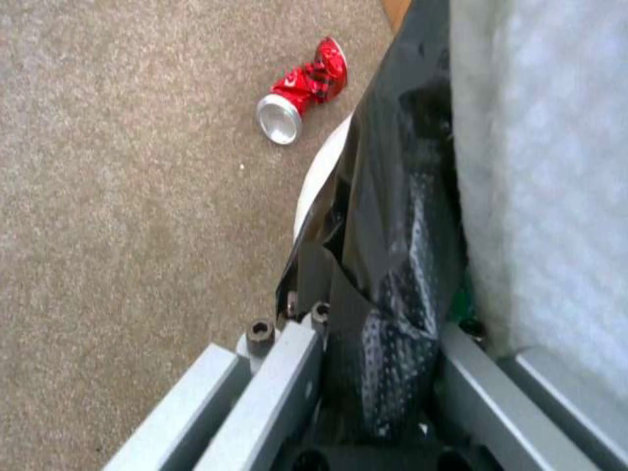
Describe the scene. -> A gripper with pale metal bars reaches in from the bottom, with shiny black plastic between its sides. A crushed red can lies on brownish carpet toward the top, and a whitish, textured surface fills the right side.
Tell me the distance between the spot at pixel 554,277 and the crushed red can at 301,90. Tell me briefly. -> About 34.1 centimetres apart.
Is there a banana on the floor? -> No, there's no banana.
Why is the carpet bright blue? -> The carpet isn't blue; it's a brownish beige.
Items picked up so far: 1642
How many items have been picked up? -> So far, 1642 items have been picked up.
